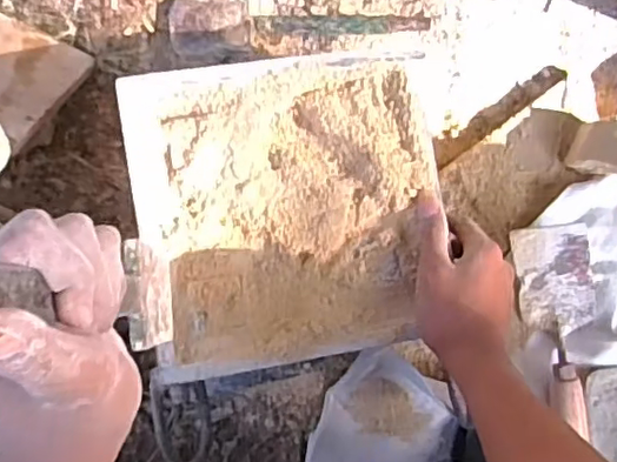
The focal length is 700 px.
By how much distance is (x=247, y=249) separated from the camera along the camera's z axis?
1.765 ft

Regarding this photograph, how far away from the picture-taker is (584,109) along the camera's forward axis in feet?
2.192

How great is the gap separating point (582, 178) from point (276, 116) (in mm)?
312

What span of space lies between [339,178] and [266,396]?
0.228 m

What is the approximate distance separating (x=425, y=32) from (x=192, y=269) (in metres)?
0.335

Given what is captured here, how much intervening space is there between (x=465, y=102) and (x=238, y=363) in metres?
0.342

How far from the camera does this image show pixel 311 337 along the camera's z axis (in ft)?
1.710

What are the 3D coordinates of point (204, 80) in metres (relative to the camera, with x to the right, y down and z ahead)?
(-0.077, -0.112, 0.539)

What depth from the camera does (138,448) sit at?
636 mm

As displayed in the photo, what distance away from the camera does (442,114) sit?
2.231 ft

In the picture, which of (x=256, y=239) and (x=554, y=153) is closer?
(x=256, y=239)

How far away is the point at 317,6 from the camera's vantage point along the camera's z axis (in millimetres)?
687

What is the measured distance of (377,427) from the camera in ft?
2.119

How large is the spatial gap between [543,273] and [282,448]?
29.0 centimetres

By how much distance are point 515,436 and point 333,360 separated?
0.246m

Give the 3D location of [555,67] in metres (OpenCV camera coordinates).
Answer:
(0.249, -0.166, 0.690)

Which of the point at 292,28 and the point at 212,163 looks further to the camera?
the point at 292,28

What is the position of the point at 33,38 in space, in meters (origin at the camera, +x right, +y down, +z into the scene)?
(-0.244, -0.173, 0.665)

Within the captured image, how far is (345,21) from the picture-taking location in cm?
67.3

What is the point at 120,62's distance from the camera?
0.677 m

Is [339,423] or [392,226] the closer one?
[392,226]
